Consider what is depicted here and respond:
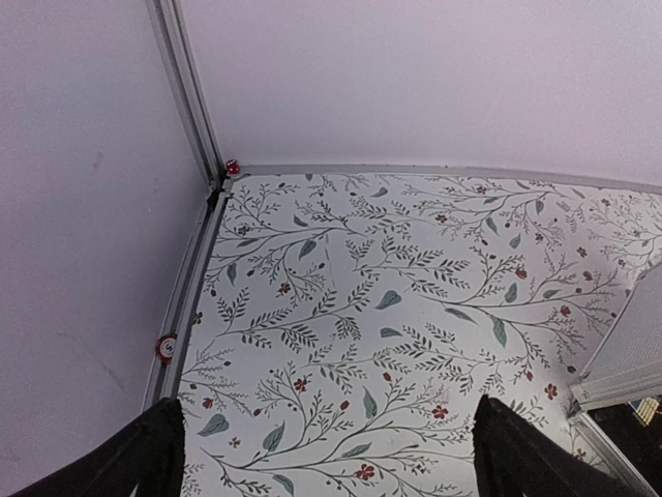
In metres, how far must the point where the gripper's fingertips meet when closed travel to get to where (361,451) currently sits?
0.236

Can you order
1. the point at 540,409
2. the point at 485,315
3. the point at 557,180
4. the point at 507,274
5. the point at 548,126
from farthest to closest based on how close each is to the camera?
the point at 557,180
the point at 548,126
the point at 507,274
the point at 485,315
the point at 540,409

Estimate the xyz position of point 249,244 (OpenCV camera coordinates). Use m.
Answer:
(-0.098, 0.001, 0.436)

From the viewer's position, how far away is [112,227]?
1.043 feet

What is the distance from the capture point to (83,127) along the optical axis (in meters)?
0.259

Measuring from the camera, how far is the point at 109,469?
5.5 centimetres

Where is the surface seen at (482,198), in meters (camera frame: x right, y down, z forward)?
(0.221, -0.065, 0.469)

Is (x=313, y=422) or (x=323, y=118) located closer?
(x=313, y=422)

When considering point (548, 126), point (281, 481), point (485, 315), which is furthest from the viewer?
point (548, 126)

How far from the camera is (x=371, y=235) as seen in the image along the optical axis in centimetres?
43.6

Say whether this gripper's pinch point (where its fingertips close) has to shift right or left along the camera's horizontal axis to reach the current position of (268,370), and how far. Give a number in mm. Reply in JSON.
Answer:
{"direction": "left", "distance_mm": 60}

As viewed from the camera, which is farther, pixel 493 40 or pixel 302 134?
pixel 302 134

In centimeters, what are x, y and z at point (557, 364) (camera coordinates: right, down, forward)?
(25.0, 13.2, 31.4)

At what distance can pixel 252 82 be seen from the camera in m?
0.441

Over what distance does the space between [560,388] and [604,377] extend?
0.088 meters

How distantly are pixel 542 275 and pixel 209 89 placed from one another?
0.511 m

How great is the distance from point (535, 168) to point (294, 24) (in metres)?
0.440

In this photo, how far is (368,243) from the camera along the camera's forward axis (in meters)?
0.428

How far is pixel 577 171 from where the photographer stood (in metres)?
0.507

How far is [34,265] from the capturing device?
0.694ft

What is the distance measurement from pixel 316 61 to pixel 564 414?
1.661 feet

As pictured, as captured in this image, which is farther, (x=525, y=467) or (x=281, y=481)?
(x=281, y=481)

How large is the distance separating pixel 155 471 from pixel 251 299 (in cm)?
31.4

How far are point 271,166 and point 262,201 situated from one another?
0.086 meters

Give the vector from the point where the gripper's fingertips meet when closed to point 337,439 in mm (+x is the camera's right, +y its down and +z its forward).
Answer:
(9, 128, 197)

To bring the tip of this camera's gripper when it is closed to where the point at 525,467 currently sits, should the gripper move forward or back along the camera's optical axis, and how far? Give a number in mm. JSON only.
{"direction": "back", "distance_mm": 33}

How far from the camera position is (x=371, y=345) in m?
0.349
